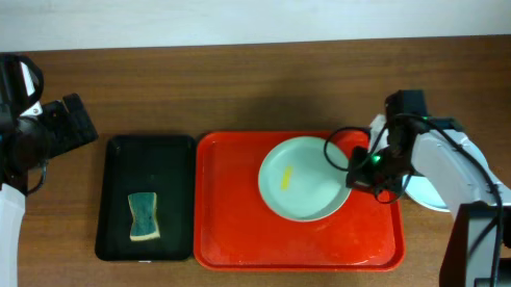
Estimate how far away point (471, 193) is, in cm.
52.1
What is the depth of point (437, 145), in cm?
61.8
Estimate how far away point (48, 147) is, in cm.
58.5
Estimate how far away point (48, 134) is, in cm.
58.7
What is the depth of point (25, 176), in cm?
48.1
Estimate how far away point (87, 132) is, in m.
0.64
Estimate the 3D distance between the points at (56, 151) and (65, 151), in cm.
1.1
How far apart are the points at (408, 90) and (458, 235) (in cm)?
32.1
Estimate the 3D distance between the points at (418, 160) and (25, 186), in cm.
49.6
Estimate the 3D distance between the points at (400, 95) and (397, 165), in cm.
11.3
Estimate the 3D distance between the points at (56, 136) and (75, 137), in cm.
2.4
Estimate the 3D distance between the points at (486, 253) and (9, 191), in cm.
47.1
